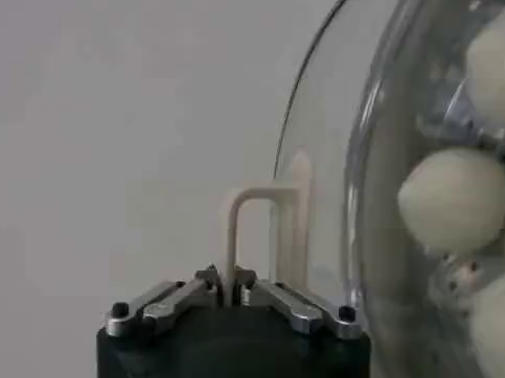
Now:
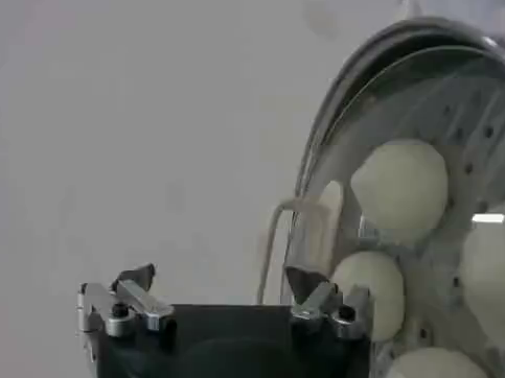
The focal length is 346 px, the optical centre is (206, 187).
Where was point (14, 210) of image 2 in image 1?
[36, 115]
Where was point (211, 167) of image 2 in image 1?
[254, 66]
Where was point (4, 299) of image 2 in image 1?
[37, 207]
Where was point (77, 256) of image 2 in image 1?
[107, 165]
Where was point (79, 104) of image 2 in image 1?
out of view
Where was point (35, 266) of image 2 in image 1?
[64, 175]
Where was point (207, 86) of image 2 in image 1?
out of view
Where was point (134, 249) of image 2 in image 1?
[167, 158]
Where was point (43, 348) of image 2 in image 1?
[79, 254]
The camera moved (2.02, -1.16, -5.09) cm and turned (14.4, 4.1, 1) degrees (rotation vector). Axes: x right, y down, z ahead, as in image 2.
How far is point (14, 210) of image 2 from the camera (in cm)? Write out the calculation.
Same point in image 1: (36, 115)
Lens distortion: small
With the camera's turn undone = (36, 115) rotated by (-14.4, -4.1, -1) degrees = (7, 205)
Disparity in x = 7 - 14 = -7 px, too small to triangulate
Depth ≈ 52.9 cm
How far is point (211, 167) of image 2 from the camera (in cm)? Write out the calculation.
Same point in image 1: (254, 66)
Lens distortion: small
With the camera's turn undone = (254, 66) rotated by (-14.4, -4.1, -1) degrees = (226, 157)
Disparity in x = 226 - 211 = 15 px
Pixels from centre = 226 - 206 = 20 px
Depth = (focal length · move right - pixels from centre · move ahead) / disparity = (346 · 2.02 - 20 · (-5.09)) / 15 = (698.92 - (-101.8)) / 15 = 800.72 / 15 = 53.4 cm
